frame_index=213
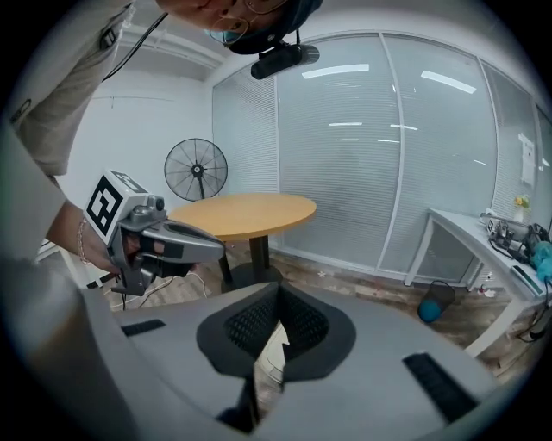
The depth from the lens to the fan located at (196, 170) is 139 cm.
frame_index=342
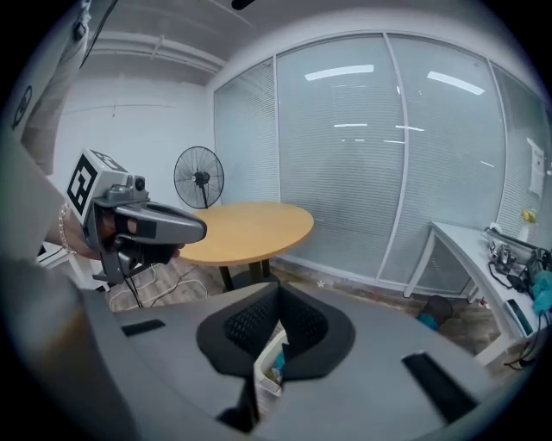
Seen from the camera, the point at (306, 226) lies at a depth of 71 cm.
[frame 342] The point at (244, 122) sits 127 cm from the camera.
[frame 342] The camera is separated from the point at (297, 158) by 113 cm.
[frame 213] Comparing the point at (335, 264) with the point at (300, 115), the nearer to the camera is the point at (300, 115).
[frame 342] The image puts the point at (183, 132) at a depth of 134 cm.
